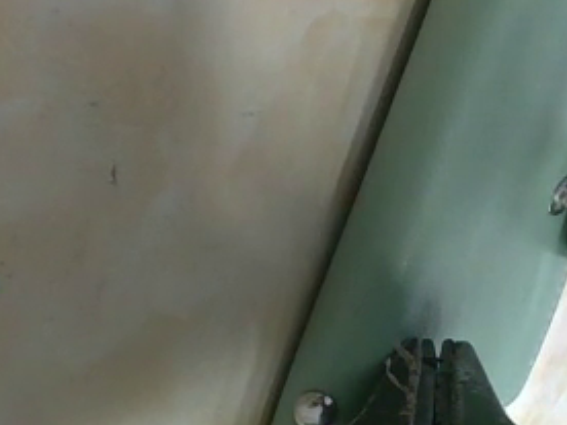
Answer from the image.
<question>For this image, determine the depth of point [337, 23].</question>
<answer>approx. 117 mm</answer>
<question>What's the 3D distance point [305, 122] to point [284, 66]?</question>
<answer>approx. 10 mm</answer>
<question>Tell me how far into the scene point [469, 191] sits, measured from the camera.</question>
<answer>approx. 137 mm</answer>
<question>how much behind point [44, 31] is point [284, 66]</question>
<answer>approx. 27 mm</answer>
<question>Determine the distance from point [27, 261] to point [337, 23].</question>
<answer>approx. 49 mm</answer>
<question>Measure the straight-line distance from point [393, 360] to point [44, 31].</question>
<answer>approx. 70 mm</answer>
<question>Which of point [27, 261] and point [393, 360] is the camera farther from?</question>
<answer>point [393, 360]</answer>
<question>How far is point [305, 122] from me, looking through this camera?</question>
<answer>approx. 120 mm</answer>
